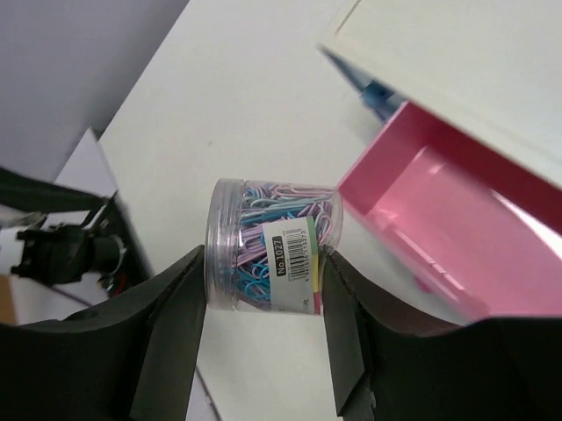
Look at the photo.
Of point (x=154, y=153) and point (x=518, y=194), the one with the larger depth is point (x=154, y=153).
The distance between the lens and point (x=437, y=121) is 0.24 m.
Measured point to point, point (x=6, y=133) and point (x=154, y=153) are 0.31 m apart.
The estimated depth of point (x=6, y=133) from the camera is 0.64 m.
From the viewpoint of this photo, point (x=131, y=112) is 0.64 m away.
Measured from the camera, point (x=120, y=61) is 0.65 m away.
